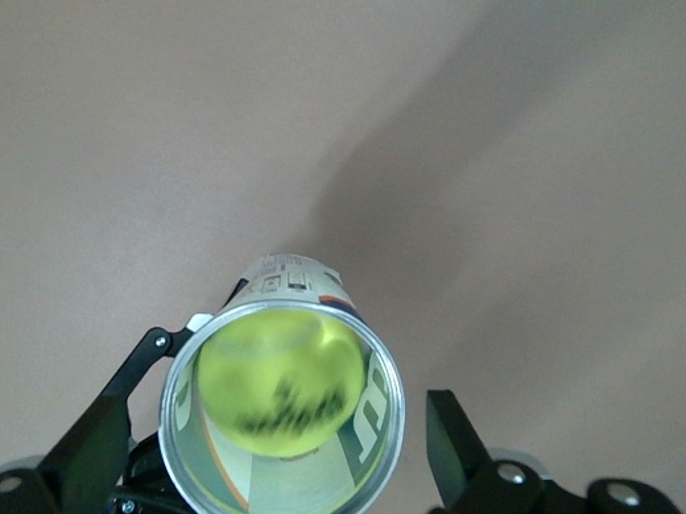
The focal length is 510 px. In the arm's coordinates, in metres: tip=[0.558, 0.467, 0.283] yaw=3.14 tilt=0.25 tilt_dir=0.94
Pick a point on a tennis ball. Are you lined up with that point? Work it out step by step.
Tennis ball: pixel (279, 372)
Going straight down, the gripper lands at: (300, 325)
Offset right in the image ≈ -0.007 m
Offset up in the image ≈ -0.018 m
Image right, in the arm's axes = (cos(yaw), sin(yaw)) = (cos(3.14), sin(3.14)) = (-1.000, 0.002)
Image up, in the arm's axes = (-sin(yaw), cos(yaw)) = (-0.002, -1.000)
Move = offset right · image right + offset up · image up = -0.007 · (-1.000, 0.002) + (-0.018) · (-0.002, -1.000) = (0.007, 0.018) m
Target = tip + move = (0.558, 0.467) + (0.007, 0.018) = (0.565, 0.485) m
Length of the move = √(0.007² + 0.018²) = 0.019 m
Lined up (within 0.02 m)? 0.019 < 0.02, so yes
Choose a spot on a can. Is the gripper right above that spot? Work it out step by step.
Can: pixel (238, 486)
Going straight down, the gripper lands at: (300, 325)
Offset right in the image ≈ -0.019 m
Offset up in the image ≈ -0.051 m
Image right, in the arm's axes = (cos(yaw), sin(yaw)) = (cos(3.14), sin(3.14)) = (-1.000, 0.002)
Image up, in the arm's axes = (-sin(yaw), cos(yaw)) = (-0.002, -1.000)
Move = offset right · image right + offset up · image up = -0.019 · (-1.000, 0.002) + (-0.051) · (-0.002, -1.000) = (0.019, 0.051) m
Target = tip + move = (0.558, 0.467) + (0.019, 0.051) = (0.577, 0.518) m
Length of the move = √(0.019² + 0.051²) = 0.054 m
Lined up (within 0.02 m)? 0.054 ≥ 0.02, so no
